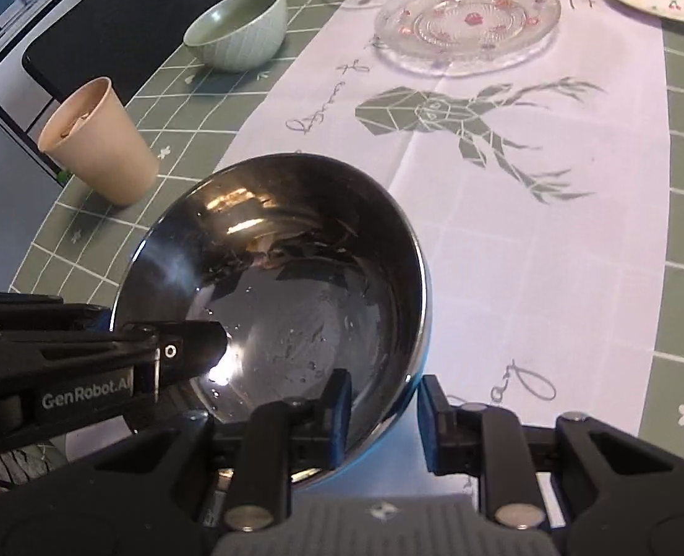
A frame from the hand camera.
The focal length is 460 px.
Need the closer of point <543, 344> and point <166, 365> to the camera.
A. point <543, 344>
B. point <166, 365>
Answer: B. point <166, 365>
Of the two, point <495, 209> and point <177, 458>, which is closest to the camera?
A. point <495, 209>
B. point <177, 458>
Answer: B. point <177, 458>
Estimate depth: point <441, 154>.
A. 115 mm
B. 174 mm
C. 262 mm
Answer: C. 262 mm
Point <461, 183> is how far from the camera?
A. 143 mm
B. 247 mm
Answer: B. 247 mm
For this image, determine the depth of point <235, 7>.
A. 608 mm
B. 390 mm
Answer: B. 390 mm
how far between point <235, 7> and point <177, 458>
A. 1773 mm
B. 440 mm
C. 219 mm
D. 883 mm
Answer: B. 440 mm
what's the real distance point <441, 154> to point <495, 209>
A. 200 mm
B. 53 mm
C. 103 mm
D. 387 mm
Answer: B. 53 mm
